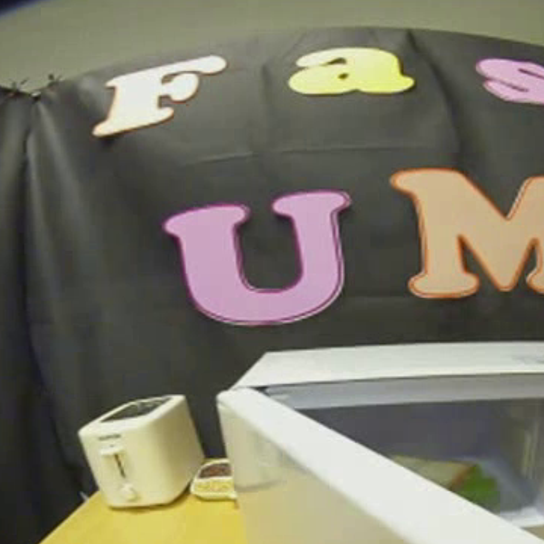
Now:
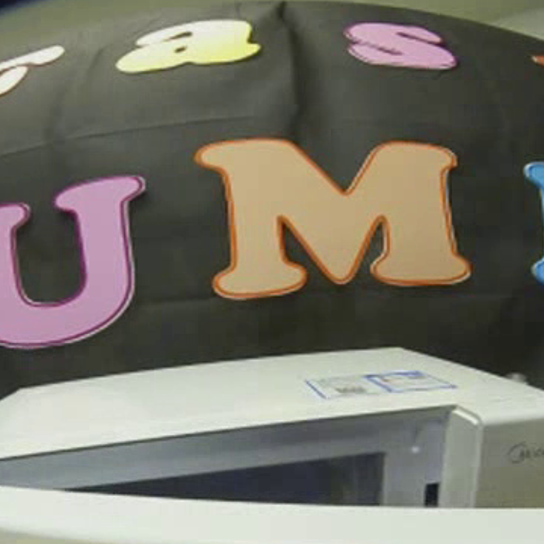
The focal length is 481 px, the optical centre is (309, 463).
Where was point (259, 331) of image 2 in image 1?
[439, 325]
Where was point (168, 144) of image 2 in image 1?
[361, 165]
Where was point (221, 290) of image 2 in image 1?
[415, 290]
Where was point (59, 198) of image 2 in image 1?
[276, 204]
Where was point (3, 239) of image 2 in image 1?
[226, 234]
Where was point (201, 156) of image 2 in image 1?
[395, 180]
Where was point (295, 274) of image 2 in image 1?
[471, 281]
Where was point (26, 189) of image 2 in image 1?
[242, 193]
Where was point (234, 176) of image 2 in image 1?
[423, 199]
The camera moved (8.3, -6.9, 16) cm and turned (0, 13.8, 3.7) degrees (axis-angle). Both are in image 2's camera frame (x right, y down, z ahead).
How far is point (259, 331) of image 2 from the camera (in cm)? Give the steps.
Same point in image 1: (439, 325)
Lens distortion: too large to triangulate
Depth ≈ 61.7 cm
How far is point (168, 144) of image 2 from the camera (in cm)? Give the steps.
Same point in image 1: (361, 165)
Lens distortion: too large to triangulate
Depth ≈ 47.6 cm
